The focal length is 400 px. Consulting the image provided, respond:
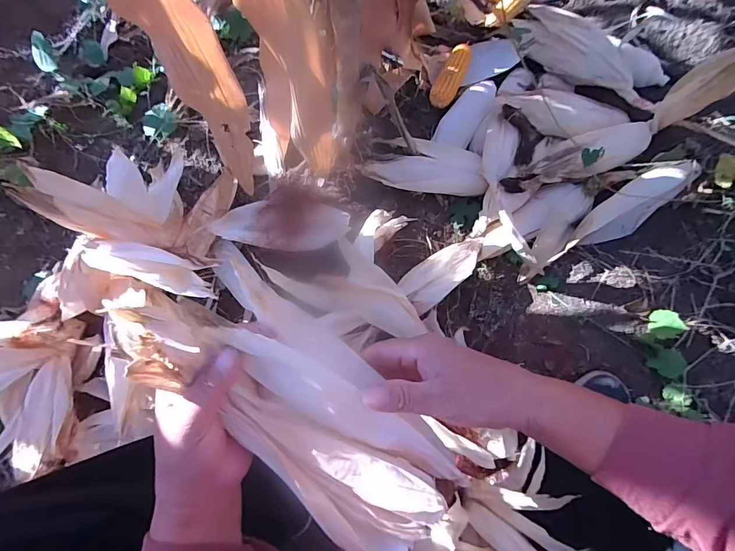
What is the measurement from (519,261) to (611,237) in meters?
0.15

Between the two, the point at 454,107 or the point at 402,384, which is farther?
the point at 454,107

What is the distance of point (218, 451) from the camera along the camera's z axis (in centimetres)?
26.4

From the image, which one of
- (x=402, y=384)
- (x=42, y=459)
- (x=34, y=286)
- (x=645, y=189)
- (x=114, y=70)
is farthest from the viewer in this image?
(x=114, y=70)

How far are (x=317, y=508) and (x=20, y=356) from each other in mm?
672

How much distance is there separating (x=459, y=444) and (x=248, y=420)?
40.5cm

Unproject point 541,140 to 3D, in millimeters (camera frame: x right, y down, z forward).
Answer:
(312, -243, 712)

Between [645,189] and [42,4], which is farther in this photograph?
[42,4]

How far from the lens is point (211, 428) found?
0.26 meters

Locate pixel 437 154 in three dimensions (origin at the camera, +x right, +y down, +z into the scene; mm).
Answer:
(126, -219, 719)

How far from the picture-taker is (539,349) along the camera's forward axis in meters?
0.65

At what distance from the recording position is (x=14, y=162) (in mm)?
743

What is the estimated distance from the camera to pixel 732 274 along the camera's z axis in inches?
22.94

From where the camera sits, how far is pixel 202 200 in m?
0.63

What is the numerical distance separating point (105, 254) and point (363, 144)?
41.0 centimetres

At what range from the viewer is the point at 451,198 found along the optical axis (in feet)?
2.46

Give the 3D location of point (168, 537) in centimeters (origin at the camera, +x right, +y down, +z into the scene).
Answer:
(-13.1, 17.2, 26.1)

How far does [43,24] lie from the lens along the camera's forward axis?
84.9cm

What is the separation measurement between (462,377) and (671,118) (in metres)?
0.61

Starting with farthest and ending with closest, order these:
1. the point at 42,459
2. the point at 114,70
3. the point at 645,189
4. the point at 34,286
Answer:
1. the point at 114,70
2. the point at 34,286
3. the point at 645,189
4. the point at 42,459

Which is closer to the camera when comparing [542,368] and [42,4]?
[542,368]

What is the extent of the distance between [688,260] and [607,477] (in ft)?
1.63

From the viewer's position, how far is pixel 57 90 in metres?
0.82
